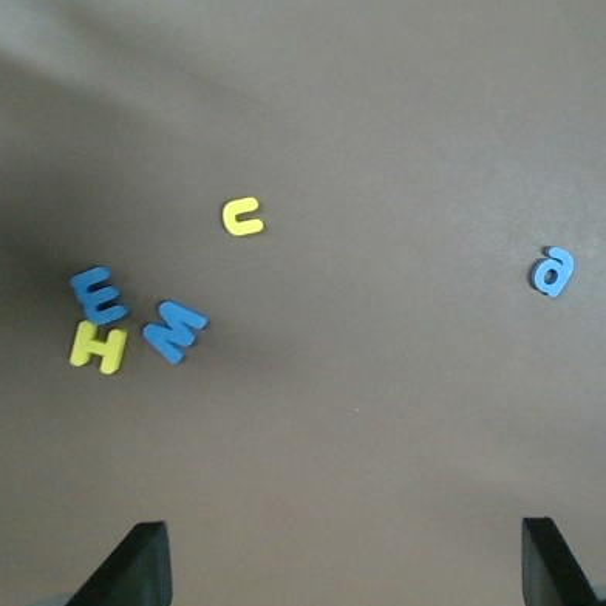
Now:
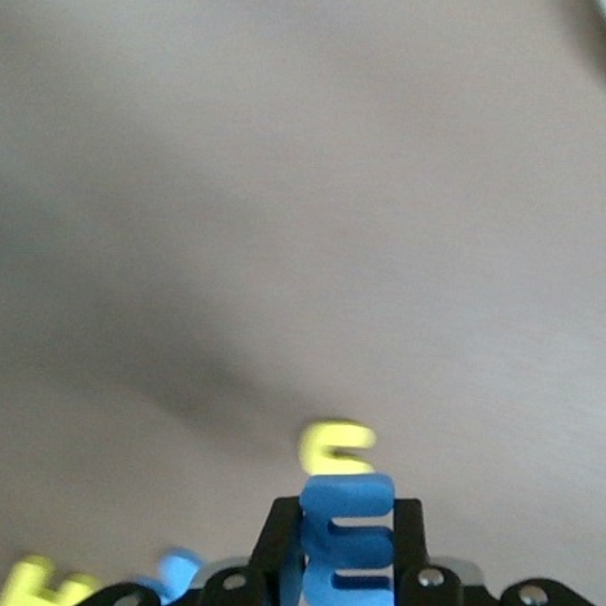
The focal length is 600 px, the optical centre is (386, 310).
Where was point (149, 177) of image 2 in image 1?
[81, 74]
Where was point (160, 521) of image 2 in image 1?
[151, 284]
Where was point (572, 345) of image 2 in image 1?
[373, 117]
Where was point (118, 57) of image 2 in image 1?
[38, 1]
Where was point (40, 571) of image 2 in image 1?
[91, 325]
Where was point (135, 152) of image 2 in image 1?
[68, 60]
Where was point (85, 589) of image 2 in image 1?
[120, 331]
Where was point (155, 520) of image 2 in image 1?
[148, 284]
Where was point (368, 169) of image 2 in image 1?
[215, 35]
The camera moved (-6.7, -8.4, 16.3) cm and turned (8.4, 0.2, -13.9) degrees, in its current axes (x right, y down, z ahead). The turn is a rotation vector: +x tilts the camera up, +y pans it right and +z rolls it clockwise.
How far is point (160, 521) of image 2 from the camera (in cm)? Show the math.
Same point in image 1: (151, 284)
Lens distortion: small
Corrected for the turn = (151, 284) rotated by (-8.4, -0.2, 13.9) degrees = (152, 315)
Shift in y = 315 - 521 = -206 px
Pixels from centre = 315 - 310 = 5 px
Depth = (focal length * move down - pixels from centre * move ahead) / shift = (600 * (-8.4) - 5 * 16.3) / (-206) = (-5040 - 81.5) / (-206) = -5121.5 / (-206) = 24.9 cm
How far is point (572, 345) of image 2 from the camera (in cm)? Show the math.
Same point in image 1: (373, 117)
Lens distortion: small
Corrected for the turn = (373, 117) rotated by (-8.4, -0.2, 13.9) degrees = (406, 212)
Shift in x = 406 - 572 = -166 px
Pixels from centre = 406 - 386 = 20 px
Depth = (focal length * move right - pixels from centre * move ahead) / shift = (600 * (-6.7) - 20 * 16.3) / (-166) = (-4020 - 326) / (-166) = -4346 / (-166) = 26.2 cm
